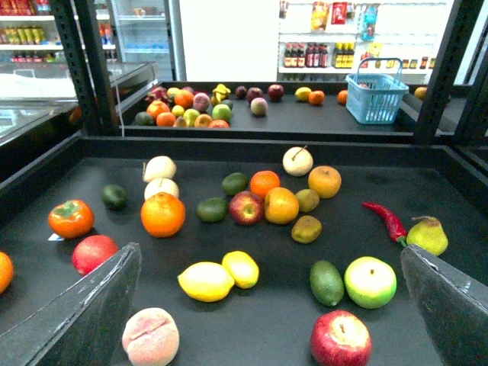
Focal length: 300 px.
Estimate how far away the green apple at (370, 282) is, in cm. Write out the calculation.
True span ≈ 8.9 cm
Edge pixels: (370, 256), (370, 309)
Span in pixels = 309 − 256 = 53 px
Distance = focal length × true span ÷ span in pixels = 300 × 8.9 ÷ 53 = 50.4 cm
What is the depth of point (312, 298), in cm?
54.1
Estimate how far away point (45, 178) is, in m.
0.848
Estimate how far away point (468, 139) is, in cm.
99.4
